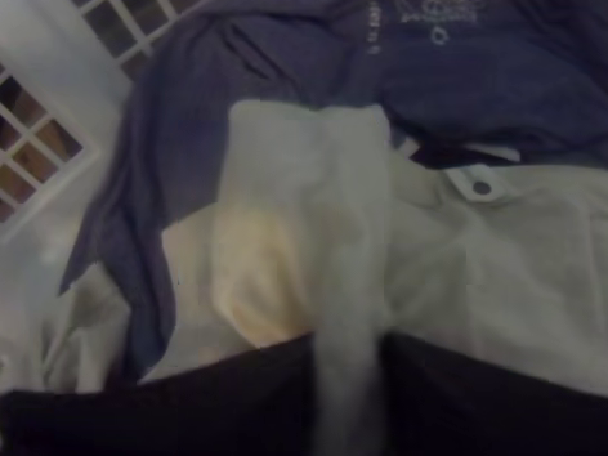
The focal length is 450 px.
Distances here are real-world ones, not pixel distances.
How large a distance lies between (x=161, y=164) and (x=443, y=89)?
0.16 m

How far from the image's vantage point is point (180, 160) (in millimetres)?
229

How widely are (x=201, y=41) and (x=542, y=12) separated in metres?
0.21

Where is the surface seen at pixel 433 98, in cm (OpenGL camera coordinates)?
(6.9, 7.0, -22.5)

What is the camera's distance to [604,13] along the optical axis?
20.5 centimetres

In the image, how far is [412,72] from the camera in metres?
0.23

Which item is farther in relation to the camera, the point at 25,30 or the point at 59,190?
the point at 59,190

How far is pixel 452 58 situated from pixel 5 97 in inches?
9.73

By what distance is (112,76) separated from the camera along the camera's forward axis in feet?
0.73

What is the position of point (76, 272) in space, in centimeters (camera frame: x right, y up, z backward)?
(-14.0, -2.7, -24.7)

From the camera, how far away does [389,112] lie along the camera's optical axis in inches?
9.06

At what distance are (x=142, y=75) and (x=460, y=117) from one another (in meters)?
0.18

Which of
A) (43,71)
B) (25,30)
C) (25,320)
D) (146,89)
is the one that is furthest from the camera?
(25,320)

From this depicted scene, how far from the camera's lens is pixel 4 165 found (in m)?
0.22

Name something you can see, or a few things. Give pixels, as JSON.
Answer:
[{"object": "pale garment", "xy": [518, 272]}]

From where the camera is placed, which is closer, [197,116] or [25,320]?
[197,116]

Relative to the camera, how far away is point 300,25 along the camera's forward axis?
224 mm

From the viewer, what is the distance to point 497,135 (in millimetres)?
217
